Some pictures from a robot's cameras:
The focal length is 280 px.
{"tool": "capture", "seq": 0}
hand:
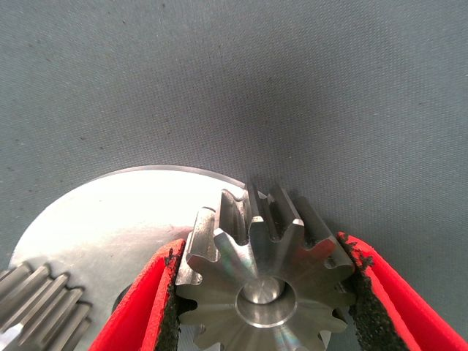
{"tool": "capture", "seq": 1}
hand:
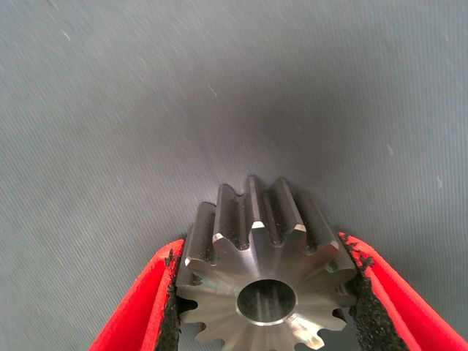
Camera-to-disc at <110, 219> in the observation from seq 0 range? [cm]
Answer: 10.1 cm.
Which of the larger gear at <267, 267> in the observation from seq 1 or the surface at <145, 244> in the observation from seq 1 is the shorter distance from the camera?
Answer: It looks like the larger gear at <267, 267> in the observation from seq 1 is nearer.
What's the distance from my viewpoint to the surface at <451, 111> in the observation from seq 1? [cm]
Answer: Looks like 8.8 cm.
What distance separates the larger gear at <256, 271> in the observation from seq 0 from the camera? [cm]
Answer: Its depth is about 7.3 cm.
